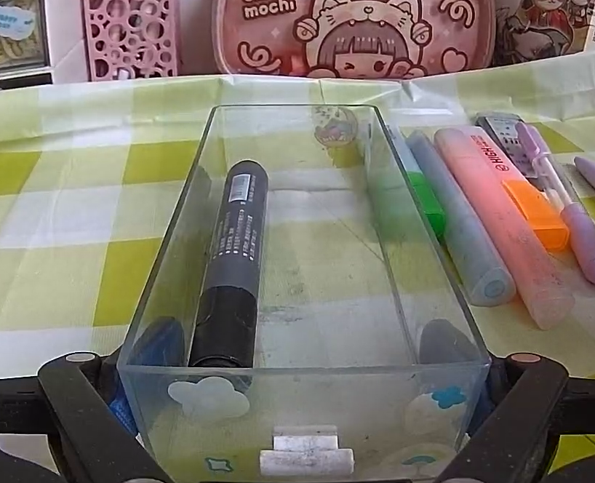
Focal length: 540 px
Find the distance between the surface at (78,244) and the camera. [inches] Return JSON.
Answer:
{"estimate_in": 8.5}
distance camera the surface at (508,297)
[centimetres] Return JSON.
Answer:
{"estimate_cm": 18.1}
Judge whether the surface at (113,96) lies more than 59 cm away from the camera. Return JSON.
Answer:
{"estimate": false}
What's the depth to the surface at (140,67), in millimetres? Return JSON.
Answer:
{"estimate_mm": 384}
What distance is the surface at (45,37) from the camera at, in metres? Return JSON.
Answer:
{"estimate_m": 0.276}
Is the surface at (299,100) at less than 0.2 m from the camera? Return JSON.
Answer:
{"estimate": false}
